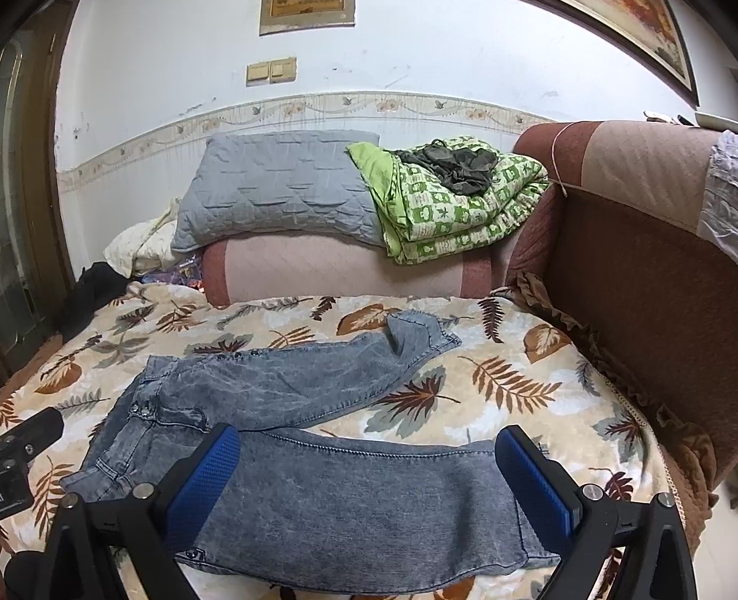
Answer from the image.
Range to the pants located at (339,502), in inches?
The camera is 11.0 in from the pants located at (339,502).
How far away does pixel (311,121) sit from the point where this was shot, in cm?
About 87.1 cm from the camera.
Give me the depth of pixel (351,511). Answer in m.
Its depth is about 0.268 m.
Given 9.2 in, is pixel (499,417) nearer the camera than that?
No.
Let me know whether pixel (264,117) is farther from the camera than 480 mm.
Yes.
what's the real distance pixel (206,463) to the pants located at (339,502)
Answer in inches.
Around 10.3 in, point to point.
